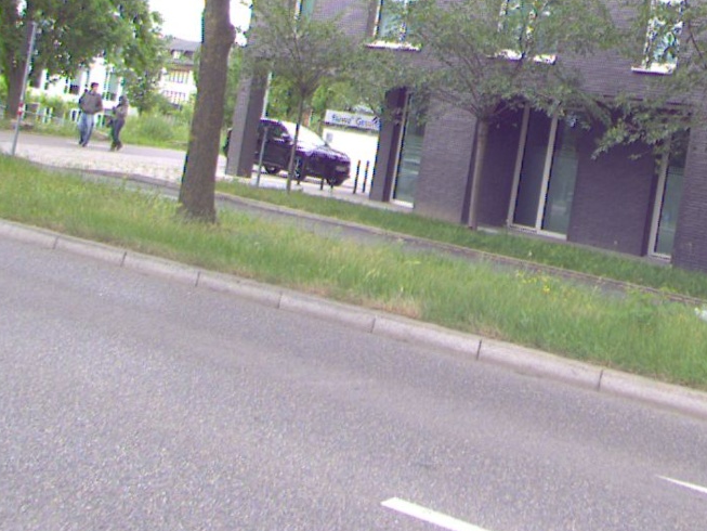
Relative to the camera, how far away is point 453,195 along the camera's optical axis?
2222cm

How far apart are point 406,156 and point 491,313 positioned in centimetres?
1662

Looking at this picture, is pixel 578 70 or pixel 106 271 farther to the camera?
pixel 578 70

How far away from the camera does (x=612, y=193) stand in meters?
21.2

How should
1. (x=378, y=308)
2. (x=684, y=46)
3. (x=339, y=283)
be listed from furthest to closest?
(x=684, y=46)
(x=339, y=283)
(x=378, y=308)

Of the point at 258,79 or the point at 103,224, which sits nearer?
the point at 103,224

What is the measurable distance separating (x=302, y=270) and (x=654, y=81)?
8505 millimetres

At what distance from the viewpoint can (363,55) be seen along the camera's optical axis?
21.3m

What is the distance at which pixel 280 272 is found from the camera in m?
9.79

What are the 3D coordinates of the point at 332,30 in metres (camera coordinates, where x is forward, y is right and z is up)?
(21.02, -0.38, 4.45)

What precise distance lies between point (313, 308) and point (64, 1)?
3237 cm

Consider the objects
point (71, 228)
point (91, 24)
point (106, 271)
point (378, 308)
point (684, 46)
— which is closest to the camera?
point (378, 308)

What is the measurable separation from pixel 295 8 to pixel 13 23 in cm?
1875

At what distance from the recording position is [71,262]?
10383mm

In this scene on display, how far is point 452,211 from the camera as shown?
2221cm

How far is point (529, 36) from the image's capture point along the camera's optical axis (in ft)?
60.6

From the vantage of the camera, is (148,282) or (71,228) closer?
(148,282)

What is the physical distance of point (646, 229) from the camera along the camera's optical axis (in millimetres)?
20682

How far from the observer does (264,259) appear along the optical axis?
1051 centimetres

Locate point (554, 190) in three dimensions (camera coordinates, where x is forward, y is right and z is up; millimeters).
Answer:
(24335, 4672, 1664)

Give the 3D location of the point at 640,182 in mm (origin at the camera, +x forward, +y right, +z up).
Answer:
(20707, 5719, 1555)

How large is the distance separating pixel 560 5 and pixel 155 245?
32.9ft

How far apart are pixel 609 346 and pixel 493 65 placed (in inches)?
468
